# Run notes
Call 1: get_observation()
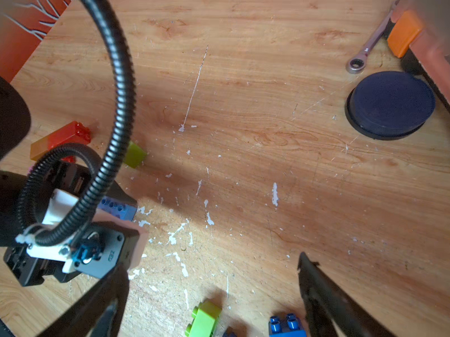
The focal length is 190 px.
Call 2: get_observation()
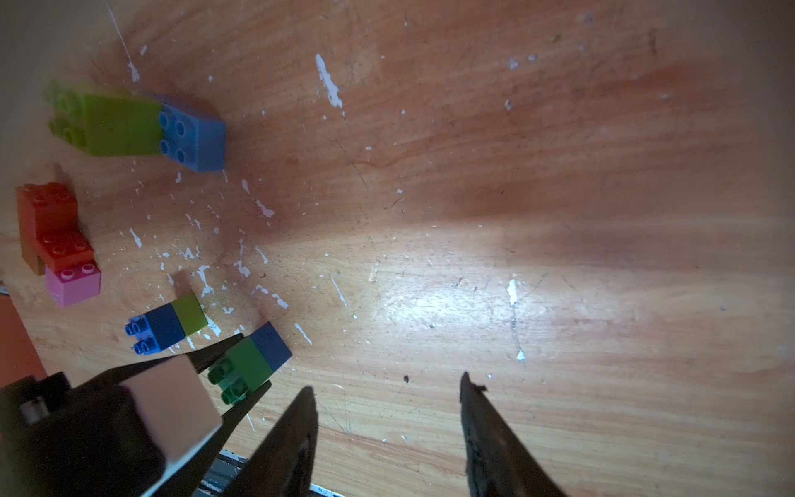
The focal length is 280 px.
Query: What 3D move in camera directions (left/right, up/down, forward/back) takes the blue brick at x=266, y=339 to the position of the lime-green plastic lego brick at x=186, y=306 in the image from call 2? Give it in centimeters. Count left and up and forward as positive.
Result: [+9.4, +1.8, +3.5]
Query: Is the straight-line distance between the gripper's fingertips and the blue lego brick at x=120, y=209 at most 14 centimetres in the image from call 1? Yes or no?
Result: yes
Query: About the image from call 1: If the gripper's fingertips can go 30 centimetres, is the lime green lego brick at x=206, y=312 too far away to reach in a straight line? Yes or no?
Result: no
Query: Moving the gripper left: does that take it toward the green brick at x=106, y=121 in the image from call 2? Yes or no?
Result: yes
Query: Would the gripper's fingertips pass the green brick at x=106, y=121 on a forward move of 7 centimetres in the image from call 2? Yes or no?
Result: no
